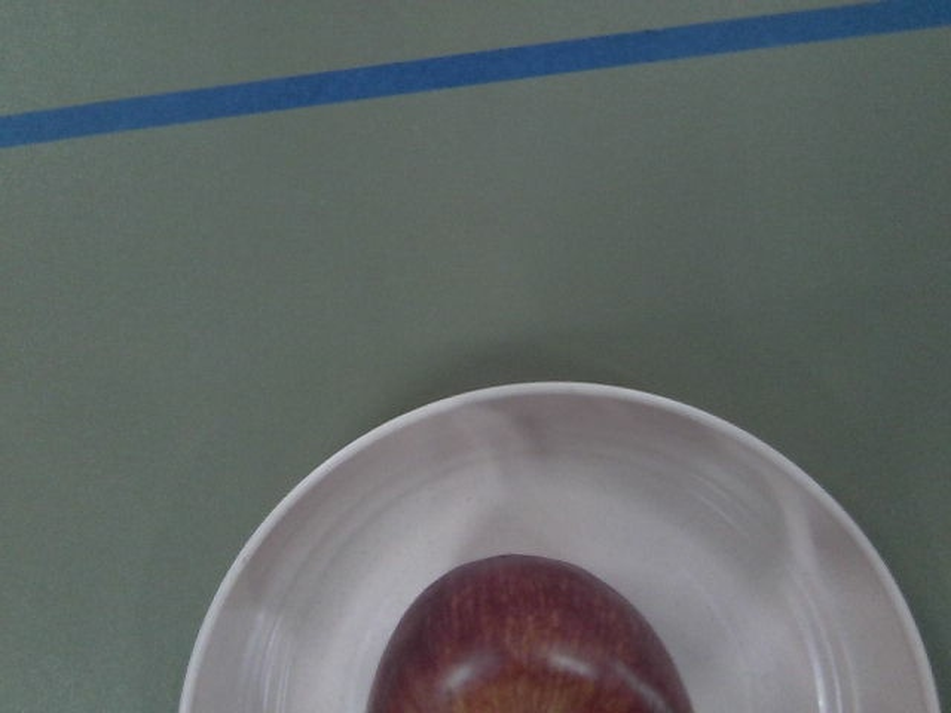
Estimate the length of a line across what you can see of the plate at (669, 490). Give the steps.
Actual size ≈ 16.2 cm
Opposite edges: (244, 548), (872, 548)
Size in pixels = 872 − 244 = 628 px
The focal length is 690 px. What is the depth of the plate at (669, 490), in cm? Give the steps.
Depth = focal length × actual size / size in pixels = 690 × 16.2 / 628 = 17.8 cm
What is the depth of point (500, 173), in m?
0.20
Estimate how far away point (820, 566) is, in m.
0.18
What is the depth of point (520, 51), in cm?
20.4
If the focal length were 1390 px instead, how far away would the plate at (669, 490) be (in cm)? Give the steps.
Depth = focal length × actual size / size in pixels = 1390 × 16.2 / 628 = 35.9 cm
